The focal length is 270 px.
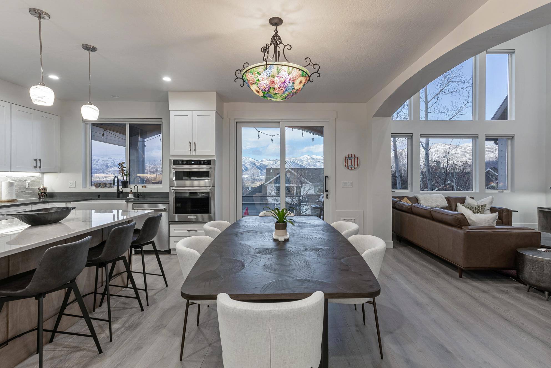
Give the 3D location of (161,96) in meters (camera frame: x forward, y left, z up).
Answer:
(4.59, 1.95, 1.51)

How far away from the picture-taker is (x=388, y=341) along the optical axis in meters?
2.02

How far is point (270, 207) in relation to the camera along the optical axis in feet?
17.0

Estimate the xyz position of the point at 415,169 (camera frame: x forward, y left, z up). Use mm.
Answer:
(6297, -3284, 339)

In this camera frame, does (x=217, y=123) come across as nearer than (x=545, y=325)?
No

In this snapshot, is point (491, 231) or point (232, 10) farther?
point (491, 231)

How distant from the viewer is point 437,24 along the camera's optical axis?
7.95ft

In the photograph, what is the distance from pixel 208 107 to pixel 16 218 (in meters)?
2.79

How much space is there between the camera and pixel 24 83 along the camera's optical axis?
13.2ft

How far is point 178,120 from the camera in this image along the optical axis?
14.4 ft

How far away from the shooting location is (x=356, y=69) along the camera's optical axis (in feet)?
11.3

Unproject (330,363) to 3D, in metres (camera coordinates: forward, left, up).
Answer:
(1.80, -0.37, -1.20)

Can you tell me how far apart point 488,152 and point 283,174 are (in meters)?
5.24

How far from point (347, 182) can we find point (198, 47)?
3.39 meters

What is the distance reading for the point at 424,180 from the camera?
643 cm

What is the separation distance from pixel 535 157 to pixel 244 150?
6920 mm

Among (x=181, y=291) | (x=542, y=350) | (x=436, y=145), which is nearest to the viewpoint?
(x=181, y=291)

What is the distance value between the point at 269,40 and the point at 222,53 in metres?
0.60

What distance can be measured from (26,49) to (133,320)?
3.08 metres

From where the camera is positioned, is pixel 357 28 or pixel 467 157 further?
pixel 467 157

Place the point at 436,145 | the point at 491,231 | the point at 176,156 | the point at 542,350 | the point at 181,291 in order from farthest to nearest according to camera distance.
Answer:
1. the point at 436,145
2. the point at 176,156
3. the point at 491,231
4. the point at 542,350
5. the point at 181,291

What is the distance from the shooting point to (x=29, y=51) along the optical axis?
296 cm

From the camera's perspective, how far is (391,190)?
192 inches
